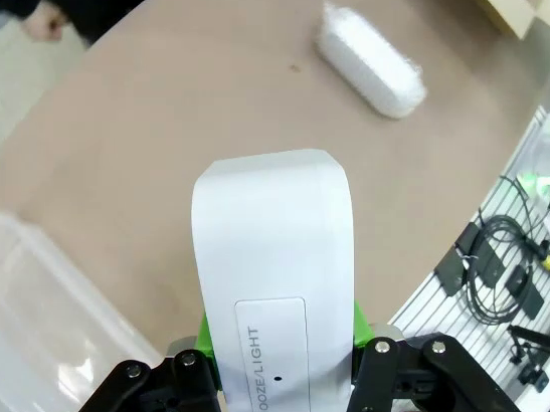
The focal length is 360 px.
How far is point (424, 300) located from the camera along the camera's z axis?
26.58 inches

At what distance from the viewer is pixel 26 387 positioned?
38.0 centimetres

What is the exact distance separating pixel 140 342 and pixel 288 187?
40.9cm

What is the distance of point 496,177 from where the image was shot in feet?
1.783

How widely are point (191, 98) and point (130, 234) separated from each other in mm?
202

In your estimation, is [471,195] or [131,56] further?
[471,195]

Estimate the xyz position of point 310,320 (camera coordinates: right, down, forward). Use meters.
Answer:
(0.011, 0.035, 0.108)

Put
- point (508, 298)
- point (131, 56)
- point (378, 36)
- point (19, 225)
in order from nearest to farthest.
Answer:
point (19, 225), point (378, 36), point (131, 56), point (508, 298)

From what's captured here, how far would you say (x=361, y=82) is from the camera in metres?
0.475

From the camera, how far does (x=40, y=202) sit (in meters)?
0.438

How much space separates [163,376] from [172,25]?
0.501 meters

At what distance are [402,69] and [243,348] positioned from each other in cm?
43.4

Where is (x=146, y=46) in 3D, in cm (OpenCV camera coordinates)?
(-18.3, -22.9, 46.6)

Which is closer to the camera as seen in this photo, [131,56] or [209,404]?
[209,404]

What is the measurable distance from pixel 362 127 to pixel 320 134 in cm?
6.5

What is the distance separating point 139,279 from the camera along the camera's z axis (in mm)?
458

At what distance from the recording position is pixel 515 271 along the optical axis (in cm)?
70.1

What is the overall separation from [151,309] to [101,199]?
0.536ft

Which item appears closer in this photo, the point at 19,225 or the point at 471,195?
the point at 19,225

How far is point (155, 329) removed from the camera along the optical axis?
1.506ft

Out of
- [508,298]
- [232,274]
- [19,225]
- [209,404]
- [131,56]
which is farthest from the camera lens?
[508,298]

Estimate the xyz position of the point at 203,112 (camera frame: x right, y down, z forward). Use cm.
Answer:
(-9.6, -12.8, 47.6)

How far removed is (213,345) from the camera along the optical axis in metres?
0.111
